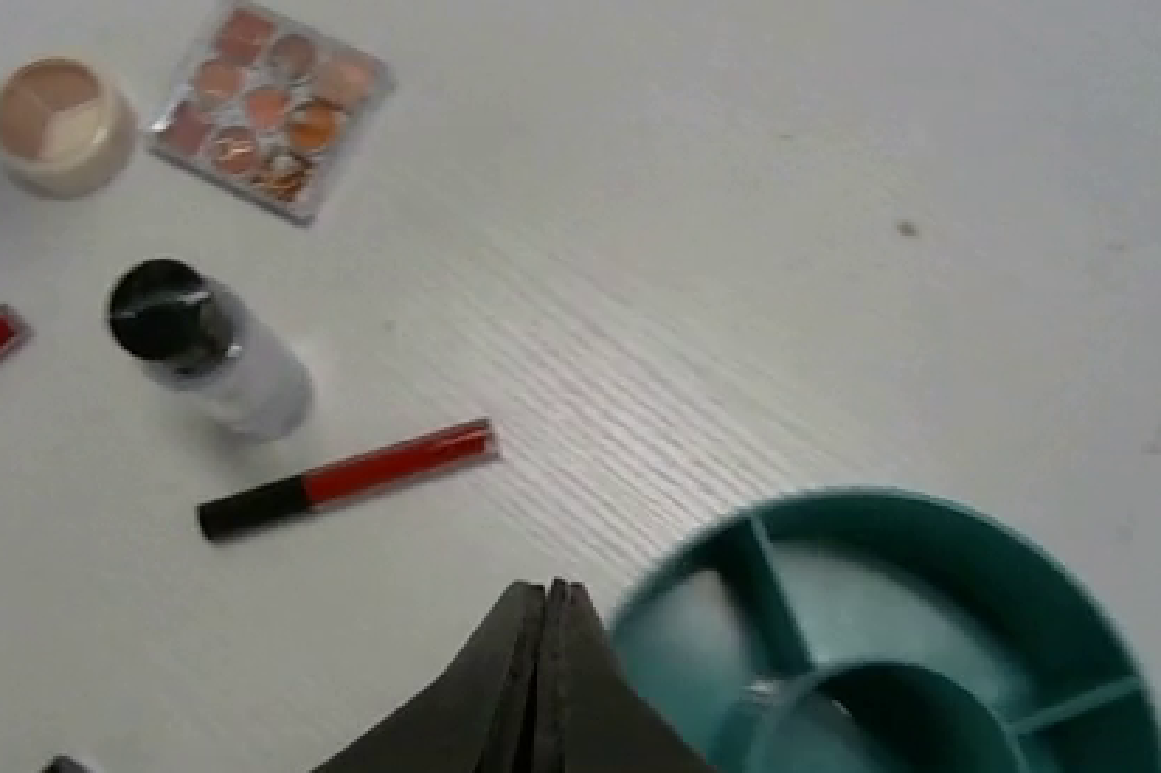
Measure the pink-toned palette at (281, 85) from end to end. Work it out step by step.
Real size ≈ 6.8 cm
Endpoints: (230, 187), (310, 29)
Size in the image = √((310 - 230)² + (187 - 29)²) = 177 px
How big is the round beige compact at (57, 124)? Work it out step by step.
Real size ≈ 5.1 cm
Endpoints: (9, 77), (111, 178)
Size in the image = √((111 - 9)² + (178 - 77)²) = 144 px
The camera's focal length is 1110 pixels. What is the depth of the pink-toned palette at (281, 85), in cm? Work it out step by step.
Distance from the camera = focal length · real size / size in the image = 1110 · 6.8 / 177 = 42.6 cm
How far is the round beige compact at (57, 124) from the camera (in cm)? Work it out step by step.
Distance from the camera = focal length · real size / size in the image = 1110 · 5.1 / 144 = 39.3 cm
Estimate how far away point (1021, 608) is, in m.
0.299
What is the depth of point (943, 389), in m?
0.380
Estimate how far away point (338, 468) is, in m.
0.372
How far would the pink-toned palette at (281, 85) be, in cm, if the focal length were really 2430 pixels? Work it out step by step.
Distance from the camera = focal length · real size / size in the image = 2430 · 6.8 / 177 = 93.4 cm
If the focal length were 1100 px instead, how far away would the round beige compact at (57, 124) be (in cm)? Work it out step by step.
Distance from the camera = focal length · real size / size in the image = 1100 · 5.1 / 144 = 39.0 cm
